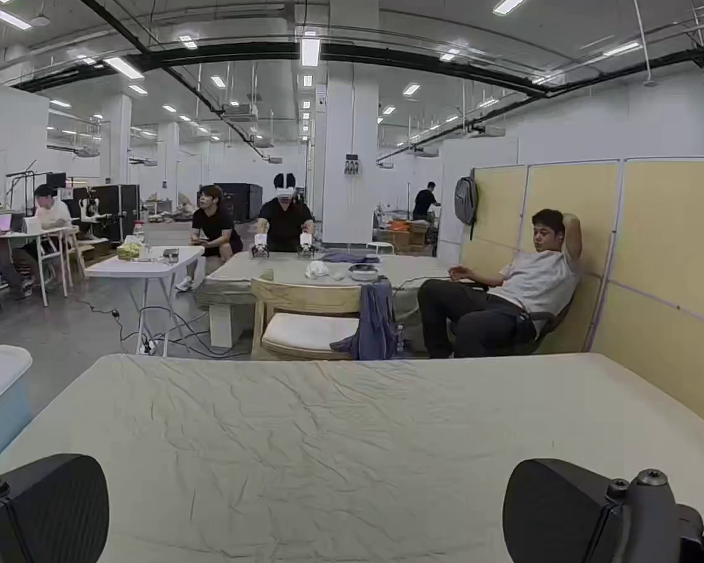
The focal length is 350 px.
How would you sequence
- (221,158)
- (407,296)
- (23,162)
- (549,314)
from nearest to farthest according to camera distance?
(549,314), (407,296), (23,162), (221,158)

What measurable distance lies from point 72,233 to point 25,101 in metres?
3.288

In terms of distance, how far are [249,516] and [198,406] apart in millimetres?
384

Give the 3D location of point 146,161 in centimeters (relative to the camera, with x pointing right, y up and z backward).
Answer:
(-442.6, 267.1, -650.5)

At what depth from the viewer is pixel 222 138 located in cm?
709.8

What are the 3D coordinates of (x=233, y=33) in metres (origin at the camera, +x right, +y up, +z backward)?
(-2.052, 4.656, -5.249)

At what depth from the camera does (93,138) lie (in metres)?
5.893

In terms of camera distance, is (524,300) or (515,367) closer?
(515,367)

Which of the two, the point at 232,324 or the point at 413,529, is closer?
the point at 413,529

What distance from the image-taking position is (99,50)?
473.6 centimetres

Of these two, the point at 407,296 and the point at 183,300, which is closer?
the point at 407,296

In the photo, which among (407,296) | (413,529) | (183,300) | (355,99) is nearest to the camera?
(413,529)

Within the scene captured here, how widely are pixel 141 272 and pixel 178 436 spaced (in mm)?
871

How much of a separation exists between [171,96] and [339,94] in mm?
3871

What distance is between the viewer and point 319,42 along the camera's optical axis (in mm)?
4493

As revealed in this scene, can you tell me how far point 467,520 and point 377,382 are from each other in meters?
0.528

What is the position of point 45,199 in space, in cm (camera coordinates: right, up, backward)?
(-329.4, 92.8, -276.7)

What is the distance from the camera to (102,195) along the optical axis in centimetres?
512.7

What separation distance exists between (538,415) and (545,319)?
877 mm

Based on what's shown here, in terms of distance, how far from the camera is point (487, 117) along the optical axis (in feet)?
27.015

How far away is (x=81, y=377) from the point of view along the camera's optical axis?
0.819m

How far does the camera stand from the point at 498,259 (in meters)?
2.858

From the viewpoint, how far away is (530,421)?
0.843m
